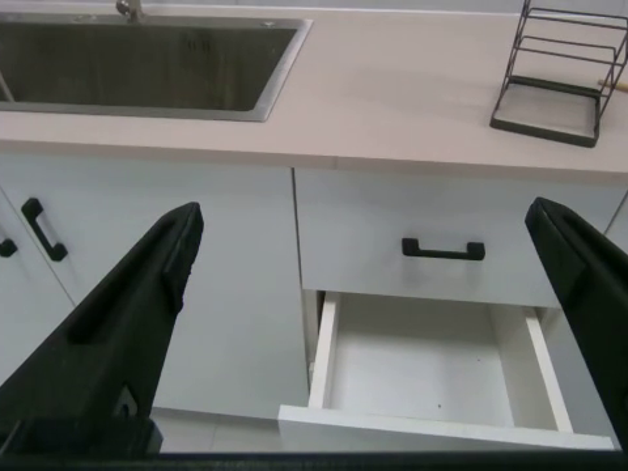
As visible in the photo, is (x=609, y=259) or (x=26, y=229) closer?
(x=609, y=259)

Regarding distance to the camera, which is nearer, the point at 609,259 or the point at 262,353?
the point at 609,259

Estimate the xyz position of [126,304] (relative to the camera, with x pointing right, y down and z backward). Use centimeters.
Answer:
(-3.8, 1.4, -9.0)

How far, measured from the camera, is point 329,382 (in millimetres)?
603

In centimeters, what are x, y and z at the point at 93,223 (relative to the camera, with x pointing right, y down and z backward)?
(-29.6, -1.6, -59.1)

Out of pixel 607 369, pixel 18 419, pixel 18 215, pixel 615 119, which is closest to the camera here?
pixel 18 419

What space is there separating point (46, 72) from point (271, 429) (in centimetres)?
91.5

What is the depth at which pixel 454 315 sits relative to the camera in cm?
78.3

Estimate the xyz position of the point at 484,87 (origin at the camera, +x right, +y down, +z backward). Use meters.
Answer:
(0.240, -0.208, -0.587)

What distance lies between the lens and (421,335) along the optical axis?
75.8 centimetres

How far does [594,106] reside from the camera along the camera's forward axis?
0.53 meters

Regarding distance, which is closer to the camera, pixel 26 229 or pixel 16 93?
pixel 26 229

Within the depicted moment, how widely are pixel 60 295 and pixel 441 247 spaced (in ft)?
1.98

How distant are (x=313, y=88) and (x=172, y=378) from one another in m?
0.61

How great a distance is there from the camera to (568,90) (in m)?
0.56

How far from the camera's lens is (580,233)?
0.356 ft

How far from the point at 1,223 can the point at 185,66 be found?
0.45 metres

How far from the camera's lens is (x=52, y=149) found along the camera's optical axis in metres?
0.50

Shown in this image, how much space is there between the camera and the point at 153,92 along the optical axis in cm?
92.5

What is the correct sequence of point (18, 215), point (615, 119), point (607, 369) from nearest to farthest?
point (607, 369) < point (615, 119) < point (18, 215)

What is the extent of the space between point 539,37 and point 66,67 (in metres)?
0.95

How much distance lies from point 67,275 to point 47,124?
250mm

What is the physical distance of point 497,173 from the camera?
1.448 ft
